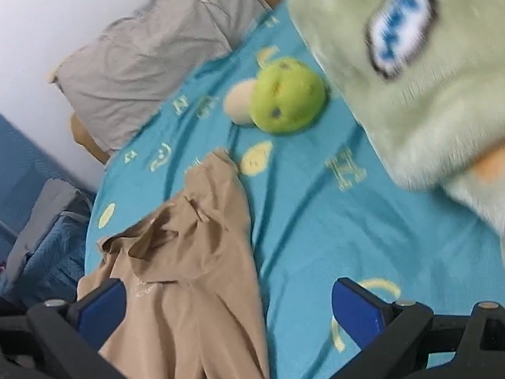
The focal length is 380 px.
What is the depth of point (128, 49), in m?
1.06
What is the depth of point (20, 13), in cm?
108.8
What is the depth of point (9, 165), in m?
1.33
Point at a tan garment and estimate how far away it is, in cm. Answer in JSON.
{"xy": [193, 327], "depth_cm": 40.0}
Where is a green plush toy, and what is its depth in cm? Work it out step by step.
Position in the image: (284, 101)
Opposite edges: (259, 72), (297, 131)
Apparent span = √((297 - 259)² + (131 - 72)²) = 70 px
Real span ≈ 11.0 cm
Depth = focal length · real span / apparent span = 380 · 11.0 / 70 = 59.7 cm
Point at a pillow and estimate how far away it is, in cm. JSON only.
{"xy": [116, 82], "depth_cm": 107.4}
